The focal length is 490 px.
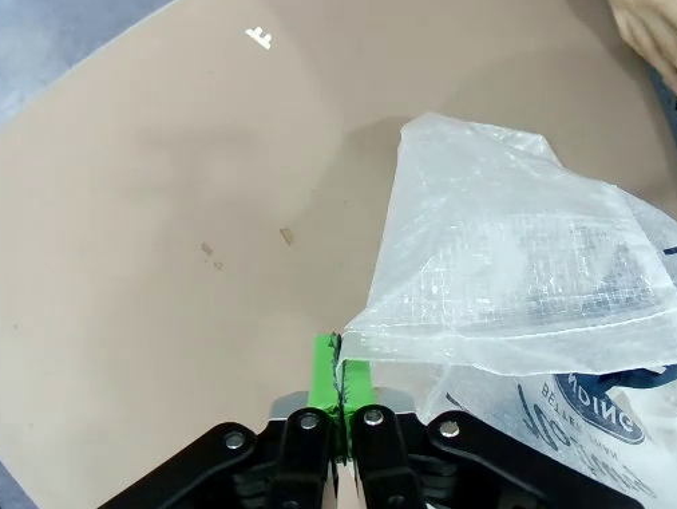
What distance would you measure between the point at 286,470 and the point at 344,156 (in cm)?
26.4

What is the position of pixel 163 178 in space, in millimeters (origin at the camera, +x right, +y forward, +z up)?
(-125, 327, 53)

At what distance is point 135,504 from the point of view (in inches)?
3.22

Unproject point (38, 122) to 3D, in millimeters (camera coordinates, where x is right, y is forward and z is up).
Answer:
(-233, 315, 99)

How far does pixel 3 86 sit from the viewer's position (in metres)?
1.102

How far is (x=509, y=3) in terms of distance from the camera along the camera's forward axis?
0.308m

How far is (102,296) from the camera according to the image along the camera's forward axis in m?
0.342

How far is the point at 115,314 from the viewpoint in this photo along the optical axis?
0.345 m

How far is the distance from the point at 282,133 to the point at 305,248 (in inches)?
3.21

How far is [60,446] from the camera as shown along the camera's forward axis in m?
0.366

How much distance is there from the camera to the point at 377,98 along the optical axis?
321 millimetres

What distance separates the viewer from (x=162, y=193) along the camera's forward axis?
329 mm

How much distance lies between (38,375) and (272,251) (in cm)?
23.8

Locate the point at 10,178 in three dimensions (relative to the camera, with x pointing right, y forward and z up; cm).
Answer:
(-26.3, 32.1, 5.7)

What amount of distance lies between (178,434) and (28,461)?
176mm

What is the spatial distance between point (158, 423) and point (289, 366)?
0.124 m

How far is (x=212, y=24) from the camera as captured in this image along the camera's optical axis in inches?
12.09

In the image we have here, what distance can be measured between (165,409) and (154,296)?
9.4 cm
